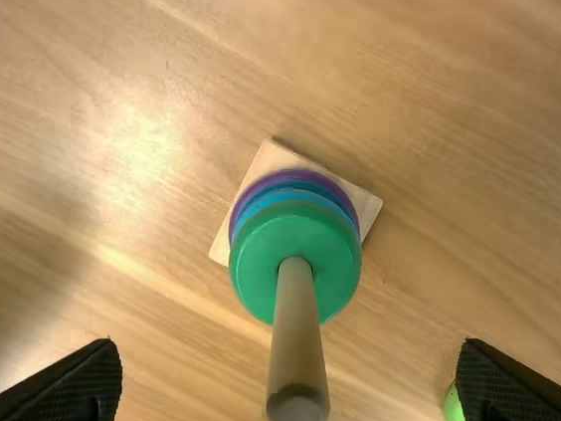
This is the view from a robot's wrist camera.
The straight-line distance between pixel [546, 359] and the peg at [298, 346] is 27.3cm.
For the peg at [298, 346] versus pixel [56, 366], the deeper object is the peg at [298, 346].
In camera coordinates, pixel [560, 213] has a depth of 25.3cm.
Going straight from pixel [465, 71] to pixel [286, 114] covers 11.3cm.
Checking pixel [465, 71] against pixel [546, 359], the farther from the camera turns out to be pixel [546, 359].
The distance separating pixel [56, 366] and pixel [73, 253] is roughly 21.9cm.
